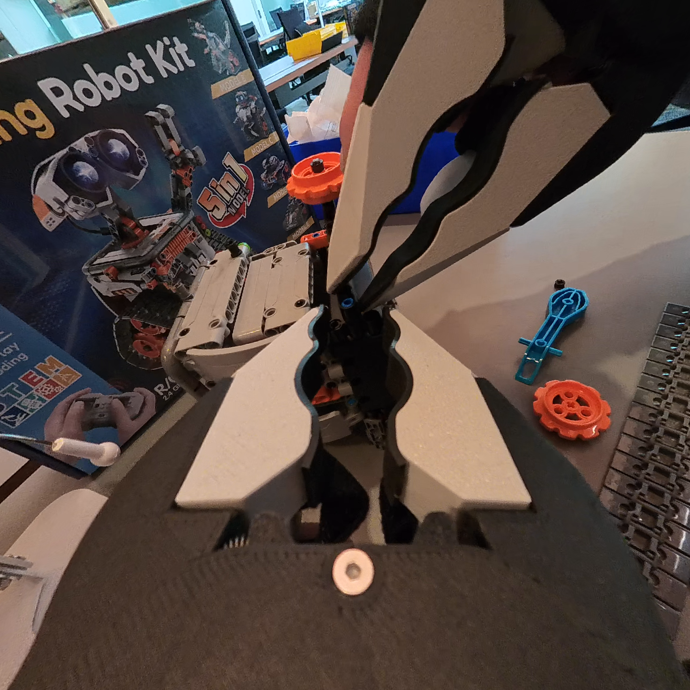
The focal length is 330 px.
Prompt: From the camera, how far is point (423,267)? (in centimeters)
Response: 12.0 cm

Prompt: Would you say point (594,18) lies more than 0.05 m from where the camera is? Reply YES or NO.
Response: YES

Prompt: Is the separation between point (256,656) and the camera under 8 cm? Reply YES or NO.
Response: YES

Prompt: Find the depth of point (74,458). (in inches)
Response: 10.0 in

